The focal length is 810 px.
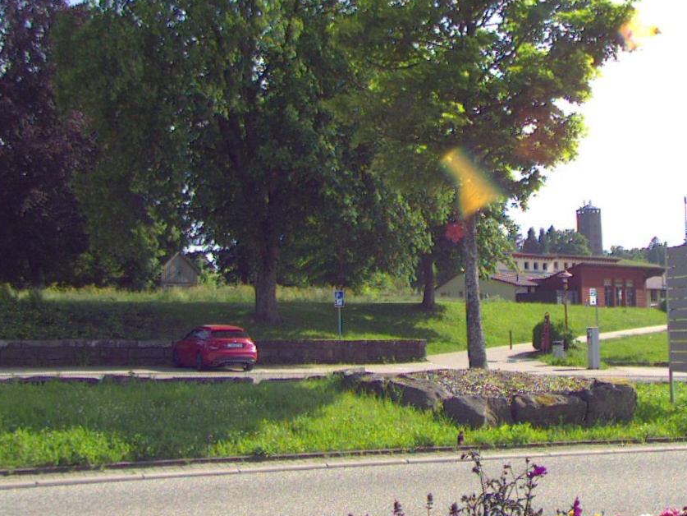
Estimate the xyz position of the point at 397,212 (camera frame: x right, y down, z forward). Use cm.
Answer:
(247, -195, 3703)

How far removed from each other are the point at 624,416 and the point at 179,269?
60.3 metres

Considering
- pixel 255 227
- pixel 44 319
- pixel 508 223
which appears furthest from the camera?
pixel 508 223

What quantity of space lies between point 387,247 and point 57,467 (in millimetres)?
23823

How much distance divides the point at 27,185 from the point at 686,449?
165ft

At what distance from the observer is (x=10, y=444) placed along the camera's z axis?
827cm

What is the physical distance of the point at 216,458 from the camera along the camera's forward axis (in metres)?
8.74

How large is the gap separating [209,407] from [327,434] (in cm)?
166

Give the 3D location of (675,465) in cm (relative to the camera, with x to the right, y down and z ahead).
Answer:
(380, 228, 906)

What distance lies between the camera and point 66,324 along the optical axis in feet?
97.9

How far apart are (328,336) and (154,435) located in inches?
934

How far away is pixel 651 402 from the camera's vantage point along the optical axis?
12.8 metres

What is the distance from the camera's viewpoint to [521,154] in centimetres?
1363

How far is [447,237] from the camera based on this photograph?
41.5m

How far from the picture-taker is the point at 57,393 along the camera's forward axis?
10637 mm

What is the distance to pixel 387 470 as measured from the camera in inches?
334

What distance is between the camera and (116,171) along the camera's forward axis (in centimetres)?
3235

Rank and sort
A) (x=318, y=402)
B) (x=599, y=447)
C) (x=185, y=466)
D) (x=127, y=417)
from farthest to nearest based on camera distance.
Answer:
(x=318, y=402), (x=599, y=447), (x=127, y=417), (x=185, y=466)

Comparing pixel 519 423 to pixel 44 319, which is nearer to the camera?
pixel 519 423

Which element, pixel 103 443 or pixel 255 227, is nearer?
pixel 103 443

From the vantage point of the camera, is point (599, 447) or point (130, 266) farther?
point (130, 266)

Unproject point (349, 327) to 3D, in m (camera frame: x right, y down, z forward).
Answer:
(0.28, 3.02, 36.36)

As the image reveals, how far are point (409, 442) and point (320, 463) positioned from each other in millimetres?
1475
